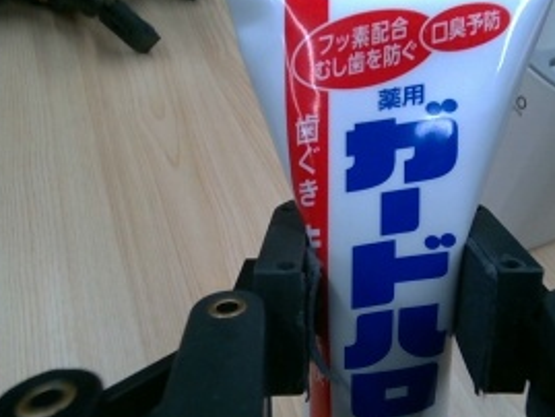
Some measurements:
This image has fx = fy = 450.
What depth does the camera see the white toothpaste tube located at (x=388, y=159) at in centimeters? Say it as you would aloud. Seven centimetres.
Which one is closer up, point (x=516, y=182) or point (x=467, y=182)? Point (x=467, y=182).
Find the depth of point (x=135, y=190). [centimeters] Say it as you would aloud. Twenty-eight centimetres.
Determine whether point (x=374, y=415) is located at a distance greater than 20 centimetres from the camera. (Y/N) N.
